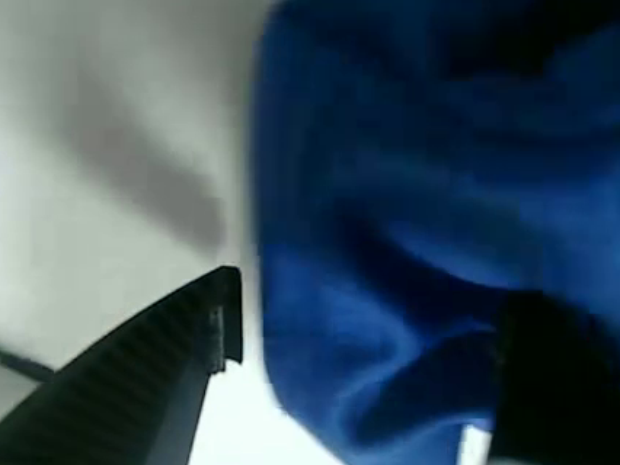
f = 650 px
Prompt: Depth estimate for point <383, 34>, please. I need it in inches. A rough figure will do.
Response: 4 inches.

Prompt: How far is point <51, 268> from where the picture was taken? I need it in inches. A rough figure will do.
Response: 5 inches.

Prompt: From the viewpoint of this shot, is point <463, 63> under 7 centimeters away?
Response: No.

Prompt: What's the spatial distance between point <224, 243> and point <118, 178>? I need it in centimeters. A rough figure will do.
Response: 2 centimeters.

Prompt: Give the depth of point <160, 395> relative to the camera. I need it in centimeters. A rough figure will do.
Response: 10 centimeters.

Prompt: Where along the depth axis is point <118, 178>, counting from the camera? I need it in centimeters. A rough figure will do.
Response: 12 centimeters.

